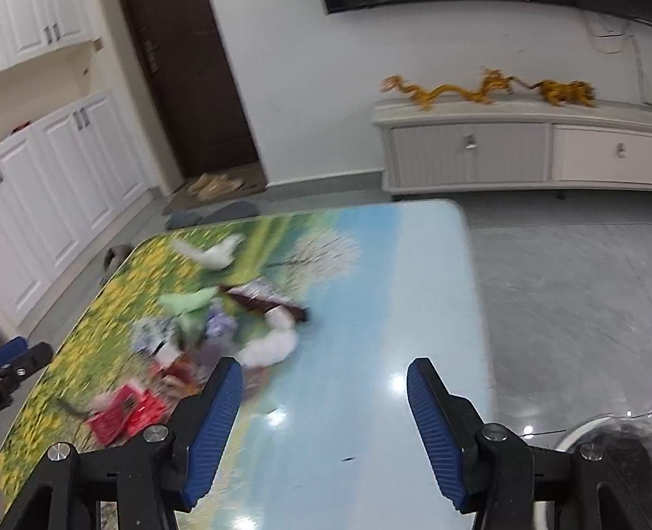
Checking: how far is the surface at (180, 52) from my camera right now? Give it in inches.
Its depth is about 73.6 inches.
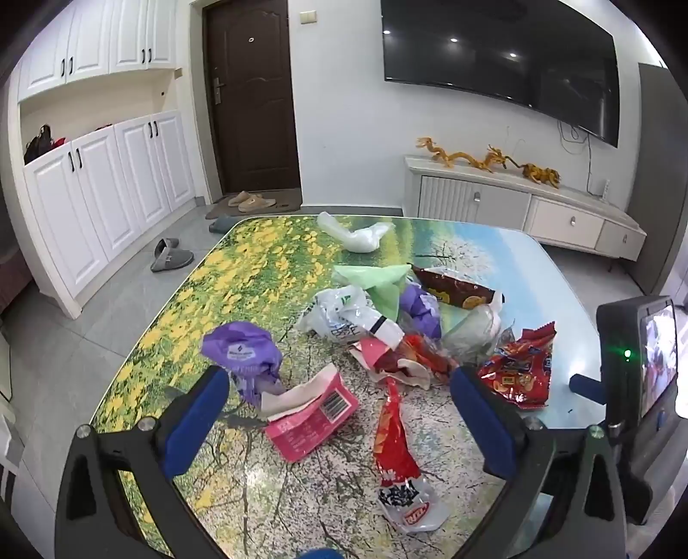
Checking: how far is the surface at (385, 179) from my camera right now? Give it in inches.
Its depth is about 53.6 inches.
